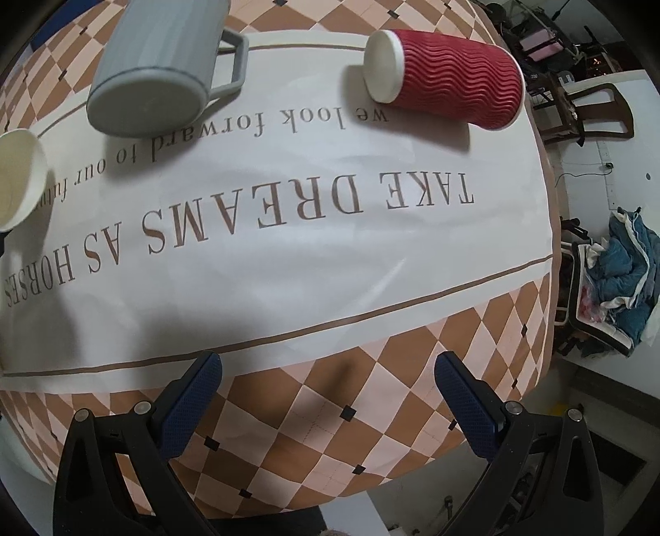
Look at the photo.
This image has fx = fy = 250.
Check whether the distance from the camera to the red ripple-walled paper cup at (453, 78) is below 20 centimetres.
Yes.
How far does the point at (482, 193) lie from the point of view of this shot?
Roughly 20.3 centimetres.
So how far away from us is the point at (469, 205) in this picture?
Roughly 20.0 centimetres.
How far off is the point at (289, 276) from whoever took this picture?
Roughly 16.8 centimetres.
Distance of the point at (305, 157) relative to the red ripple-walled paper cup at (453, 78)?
Roughly 12.0 centimetres.
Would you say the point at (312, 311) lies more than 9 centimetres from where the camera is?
Yes.
